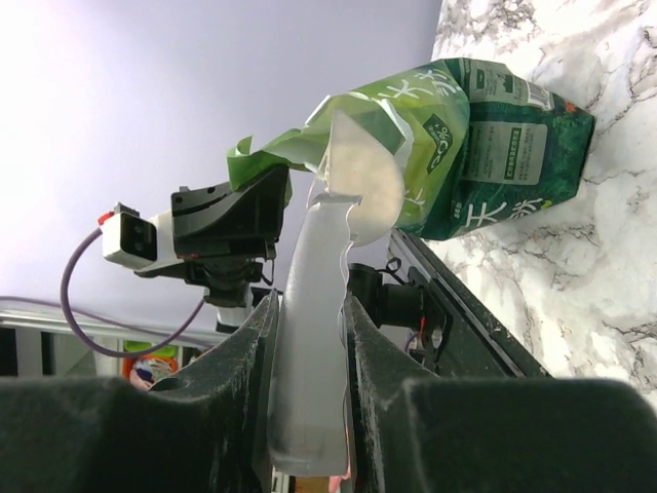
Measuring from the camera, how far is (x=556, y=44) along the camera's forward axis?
354mm

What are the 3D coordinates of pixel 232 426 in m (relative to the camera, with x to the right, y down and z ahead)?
(-0.017, 0.030, 0.067)

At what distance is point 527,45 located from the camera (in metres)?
0.404

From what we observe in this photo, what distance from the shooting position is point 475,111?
304 mm

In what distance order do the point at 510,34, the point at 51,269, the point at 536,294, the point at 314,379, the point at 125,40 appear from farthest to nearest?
the point at 51,269 → the point at 125,40 → the point at 510,34 → the point at 536,294 → the point at 314,379

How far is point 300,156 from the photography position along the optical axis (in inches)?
11.77

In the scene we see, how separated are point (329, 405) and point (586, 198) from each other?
279 mm

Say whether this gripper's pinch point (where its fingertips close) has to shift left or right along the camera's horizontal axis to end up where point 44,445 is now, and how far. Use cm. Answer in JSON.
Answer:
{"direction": "left", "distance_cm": 1.6}

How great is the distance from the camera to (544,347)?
32.2 cm

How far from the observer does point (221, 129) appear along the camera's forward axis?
2.604ft

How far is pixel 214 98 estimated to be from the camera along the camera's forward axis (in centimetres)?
77.6

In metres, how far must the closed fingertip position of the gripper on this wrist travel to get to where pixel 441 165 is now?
0.165

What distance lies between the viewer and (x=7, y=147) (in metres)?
0.790

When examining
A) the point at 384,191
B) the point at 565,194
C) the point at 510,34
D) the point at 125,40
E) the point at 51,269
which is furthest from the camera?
the point at 51,269

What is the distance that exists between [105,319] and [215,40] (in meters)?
0.629

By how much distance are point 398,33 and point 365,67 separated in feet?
0.280

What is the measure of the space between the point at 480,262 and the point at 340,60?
51.1 cm

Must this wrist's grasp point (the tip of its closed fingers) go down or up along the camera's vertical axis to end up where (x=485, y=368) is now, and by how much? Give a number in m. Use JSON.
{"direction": "down", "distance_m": 0.103}

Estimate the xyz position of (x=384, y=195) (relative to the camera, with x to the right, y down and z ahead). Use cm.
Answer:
(2.6, -2.5, 19.4)

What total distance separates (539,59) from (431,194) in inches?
8.38

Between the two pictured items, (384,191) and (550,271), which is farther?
(550,271)

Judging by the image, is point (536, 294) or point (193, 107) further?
point (193, 107)

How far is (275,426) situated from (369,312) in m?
0.473

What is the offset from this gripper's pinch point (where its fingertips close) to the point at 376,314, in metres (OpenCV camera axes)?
(0.071, 0.076, 0.434)

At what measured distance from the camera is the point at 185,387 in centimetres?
6.8

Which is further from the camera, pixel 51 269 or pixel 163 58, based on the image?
pixel 51 269

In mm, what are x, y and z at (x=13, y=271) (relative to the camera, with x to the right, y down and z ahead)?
(-689, 50, 864)
